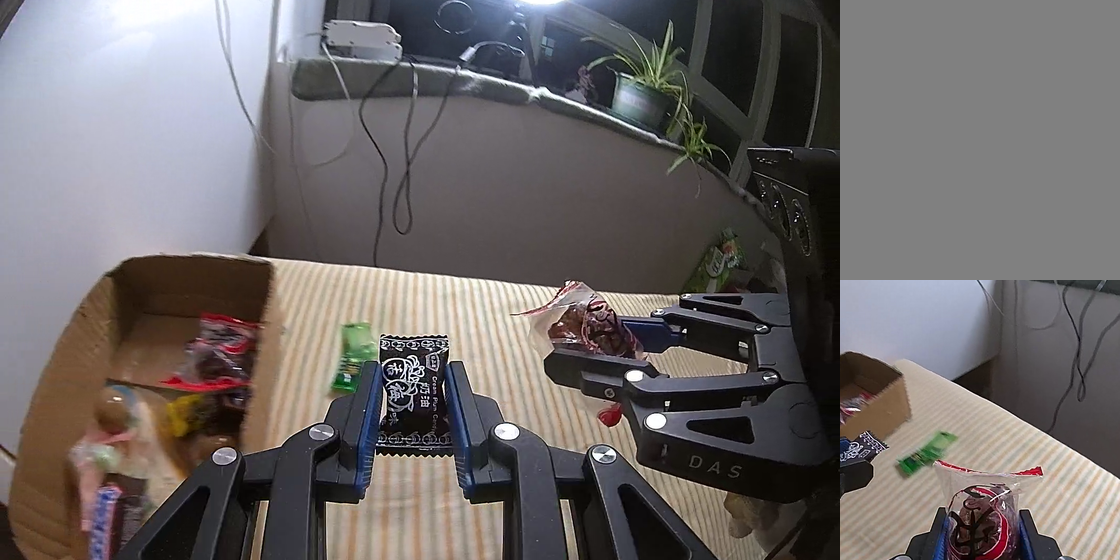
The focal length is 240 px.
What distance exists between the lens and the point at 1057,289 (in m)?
0.461

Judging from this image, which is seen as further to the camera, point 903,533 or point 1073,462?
point 1073,462

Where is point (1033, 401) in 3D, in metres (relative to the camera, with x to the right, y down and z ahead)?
(0.149, -0.053, 0.670)

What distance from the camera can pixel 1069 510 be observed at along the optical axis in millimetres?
207

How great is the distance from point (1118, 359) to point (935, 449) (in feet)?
1.364

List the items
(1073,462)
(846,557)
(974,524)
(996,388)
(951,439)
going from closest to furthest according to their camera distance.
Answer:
(974,524), (846,557), (1073,462), (951,439), (996,388)

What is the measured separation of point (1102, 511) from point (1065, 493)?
0.140ft

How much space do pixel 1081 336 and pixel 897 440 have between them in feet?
1.422

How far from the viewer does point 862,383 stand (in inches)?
13.63

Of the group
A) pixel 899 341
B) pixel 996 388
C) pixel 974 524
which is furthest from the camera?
pixel 996 388

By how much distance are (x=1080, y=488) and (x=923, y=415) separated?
20.7cm

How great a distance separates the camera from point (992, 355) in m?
0.668

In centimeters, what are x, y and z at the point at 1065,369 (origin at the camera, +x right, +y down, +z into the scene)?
(20.5, -12.6, 55.7)

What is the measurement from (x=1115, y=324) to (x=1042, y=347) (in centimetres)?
20.3

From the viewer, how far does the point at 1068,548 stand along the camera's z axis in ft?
0.589

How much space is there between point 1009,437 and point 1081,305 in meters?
0.360

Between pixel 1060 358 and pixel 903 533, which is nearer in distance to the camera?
pixel 903 533

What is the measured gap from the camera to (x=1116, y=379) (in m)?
0.464

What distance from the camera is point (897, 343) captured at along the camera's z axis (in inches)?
16.91

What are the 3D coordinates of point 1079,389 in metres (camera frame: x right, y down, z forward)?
(0.236, -0.078, 0.550)

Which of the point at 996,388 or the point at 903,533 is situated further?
the point at 996,388

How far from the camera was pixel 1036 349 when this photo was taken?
587mm

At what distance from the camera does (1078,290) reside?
42.7cm
